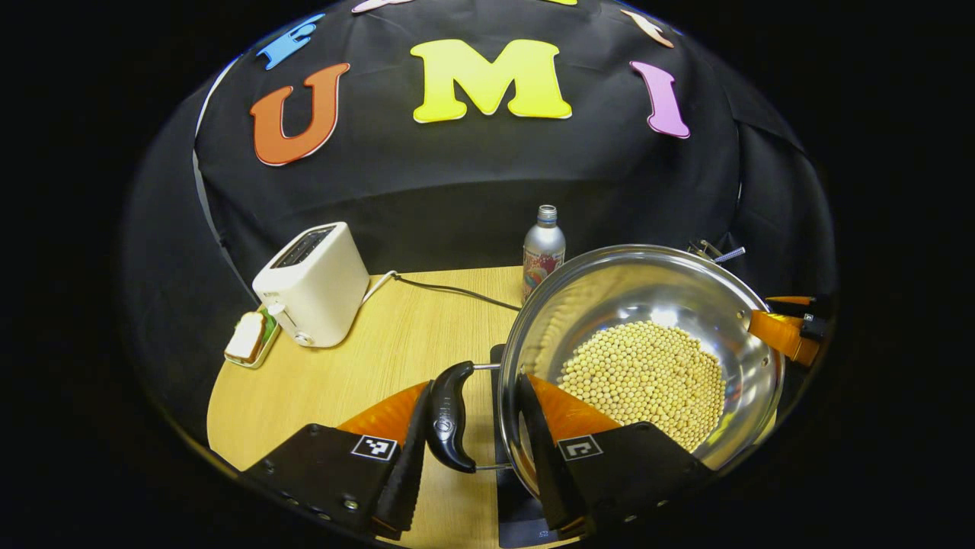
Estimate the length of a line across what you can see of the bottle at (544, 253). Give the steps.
Physical span ≈ 5.6 cm
Endpoints: (523, 253), (563, 254)
Span in pixels = sqrt((563 - 523)^2 + (254 - 253)^2) = 40 px
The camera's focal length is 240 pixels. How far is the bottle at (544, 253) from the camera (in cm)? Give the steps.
Depth = focal length * physical span / span in pixels = 240 * 5.6 / 40 = 33.6 cm
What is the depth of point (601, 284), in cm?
22.4
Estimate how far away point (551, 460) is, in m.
0.07
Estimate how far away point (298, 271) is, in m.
0.27
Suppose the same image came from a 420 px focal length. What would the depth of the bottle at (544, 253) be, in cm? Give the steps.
Depth = focal length * physical span / span in pixels = 420 * 5.6 / 40 = 58.8 cm
